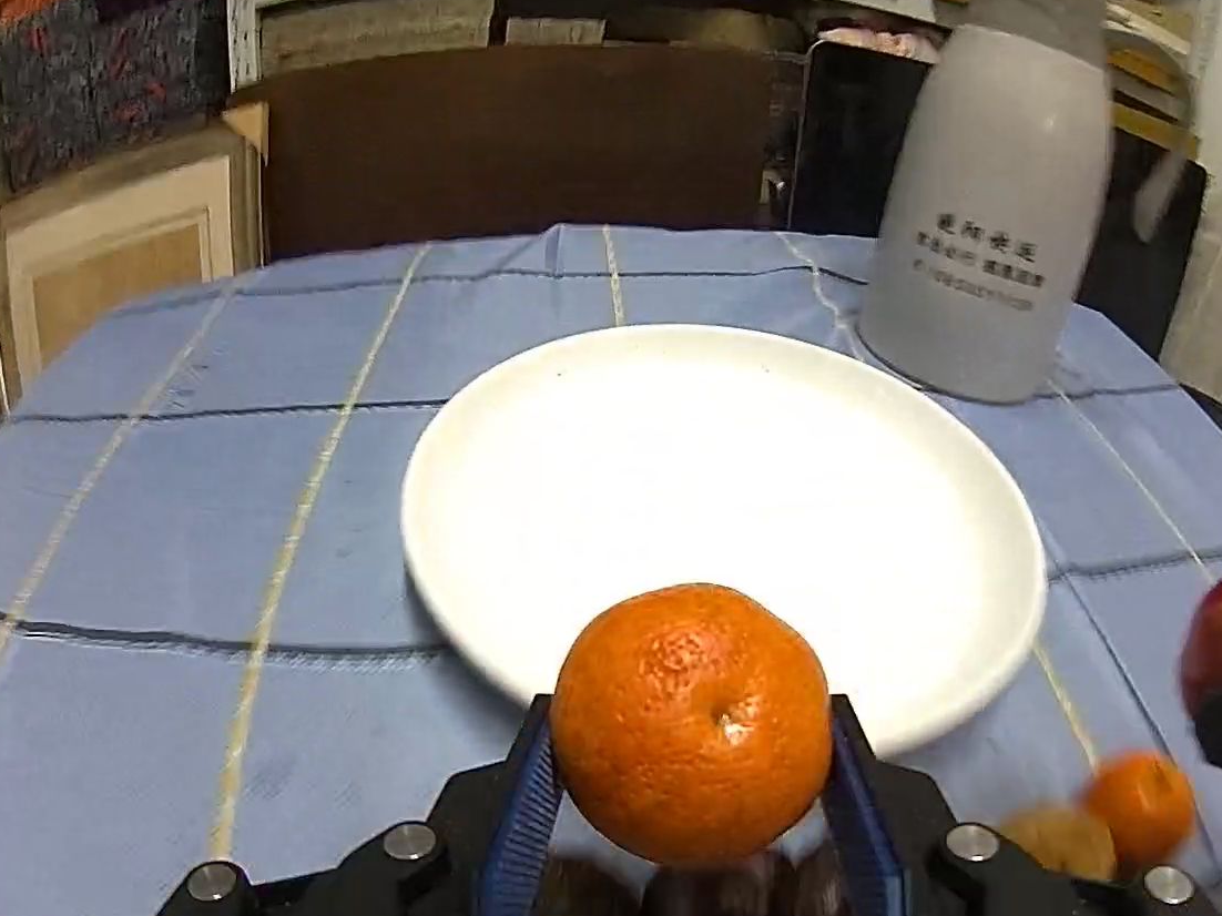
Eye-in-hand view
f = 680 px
<question>Is the width of the orange fruit at (x=689, y=708) under 0.7 inches?
A. Yes B. No</question>
<answer>B.</answer>
<question>Compared with the orange-yellow fruit at (x=1139, y=793), is the orange fruit at (x=689, y=708) closer to the camera or farther from it?
A. closer B. farther</question>
<answer>A.</answer>
<question>The orange fruit at (x=689, y=708) is the target. Which way does the orange-yellow fruit at (x=1139, y=793) have to move in the image to reach it, right or left?
A. right B. left</question>
<answer>B.</answer>
